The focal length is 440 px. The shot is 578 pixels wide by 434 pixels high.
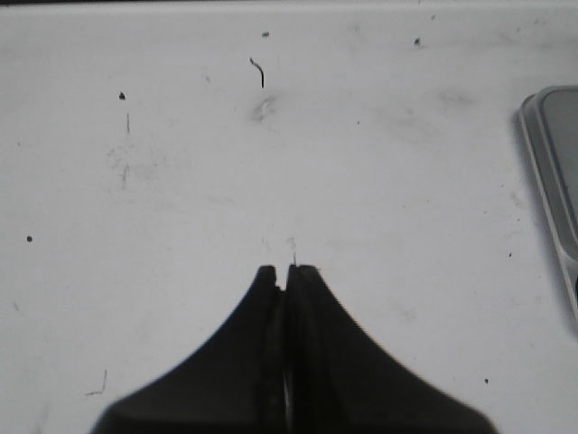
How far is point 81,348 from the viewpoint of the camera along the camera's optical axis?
0.310 metres

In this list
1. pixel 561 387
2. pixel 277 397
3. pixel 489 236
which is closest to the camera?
pixel 277 397

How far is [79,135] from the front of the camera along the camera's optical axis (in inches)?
15.09

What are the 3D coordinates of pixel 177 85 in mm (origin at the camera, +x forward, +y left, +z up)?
(408, 103, 102)

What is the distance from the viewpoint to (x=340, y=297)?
329 mm

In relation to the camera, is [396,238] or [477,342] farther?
[396,238]

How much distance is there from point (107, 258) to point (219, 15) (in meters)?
0.260

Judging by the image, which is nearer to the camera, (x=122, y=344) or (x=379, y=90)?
(x=122, y=344)

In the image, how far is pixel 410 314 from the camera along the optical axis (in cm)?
32.4

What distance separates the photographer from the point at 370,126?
39.3 cm

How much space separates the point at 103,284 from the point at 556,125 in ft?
1.208

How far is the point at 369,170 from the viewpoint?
1.226ft

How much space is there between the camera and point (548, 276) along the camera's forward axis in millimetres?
338

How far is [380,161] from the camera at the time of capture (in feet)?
1.239

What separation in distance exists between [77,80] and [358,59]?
0.857ft

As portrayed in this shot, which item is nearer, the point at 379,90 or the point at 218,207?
the point at 218,207

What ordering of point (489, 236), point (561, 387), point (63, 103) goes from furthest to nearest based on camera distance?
point (63, 103) > point (489, 236) > point (561, 387)

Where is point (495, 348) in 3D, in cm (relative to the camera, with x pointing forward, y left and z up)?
(31.5, -14.5, -10.7)

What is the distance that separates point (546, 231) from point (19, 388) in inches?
15.79

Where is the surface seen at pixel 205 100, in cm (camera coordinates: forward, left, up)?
(40.2, 7.6, 8.7)

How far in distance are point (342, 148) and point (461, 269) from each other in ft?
0.446

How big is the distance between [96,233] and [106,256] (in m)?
0.021

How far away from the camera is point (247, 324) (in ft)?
0.294
